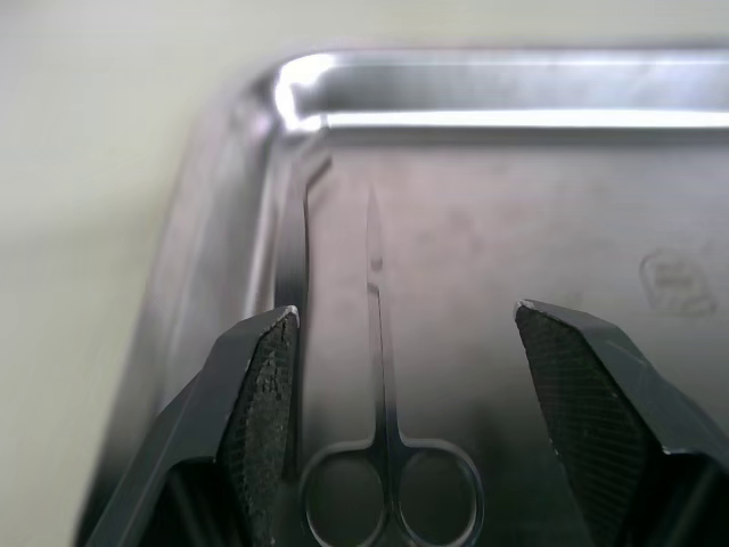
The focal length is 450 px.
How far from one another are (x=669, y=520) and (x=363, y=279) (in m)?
0.094

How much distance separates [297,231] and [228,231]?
2.2cm

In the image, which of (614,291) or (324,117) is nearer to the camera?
(614,291)

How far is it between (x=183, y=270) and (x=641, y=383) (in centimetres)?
11.1

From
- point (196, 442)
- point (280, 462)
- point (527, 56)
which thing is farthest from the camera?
point (527, 56)

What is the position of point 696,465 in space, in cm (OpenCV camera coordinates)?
(4.0, 2.4, 5.4)

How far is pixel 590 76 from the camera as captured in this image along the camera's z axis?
17.2 cm

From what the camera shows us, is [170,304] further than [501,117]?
No

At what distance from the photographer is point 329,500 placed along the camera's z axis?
99mm

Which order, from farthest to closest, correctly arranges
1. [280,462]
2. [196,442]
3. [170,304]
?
[170,304] → [280,462] → [196,442]

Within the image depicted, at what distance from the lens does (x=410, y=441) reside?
106 millimetres

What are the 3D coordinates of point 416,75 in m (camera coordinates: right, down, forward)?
(0.020, -0.077, 0.173)

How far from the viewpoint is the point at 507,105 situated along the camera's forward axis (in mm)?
180

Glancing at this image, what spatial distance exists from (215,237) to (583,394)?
0.106m

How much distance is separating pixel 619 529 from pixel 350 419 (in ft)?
0.201

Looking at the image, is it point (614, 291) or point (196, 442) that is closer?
point (196, 442)

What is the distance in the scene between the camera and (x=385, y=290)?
135 millimetres

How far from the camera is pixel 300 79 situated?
0.570 feet

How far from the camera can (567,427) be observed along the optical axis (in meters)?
0.079

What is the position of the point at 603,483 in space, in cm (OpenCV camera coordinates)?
(3.6, 3.2, 6.7)

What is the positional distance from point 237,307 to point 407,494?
63mm

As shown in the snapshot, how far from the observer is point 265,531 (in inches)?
2.71

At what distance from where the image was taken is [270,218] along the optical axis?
5.85 inches
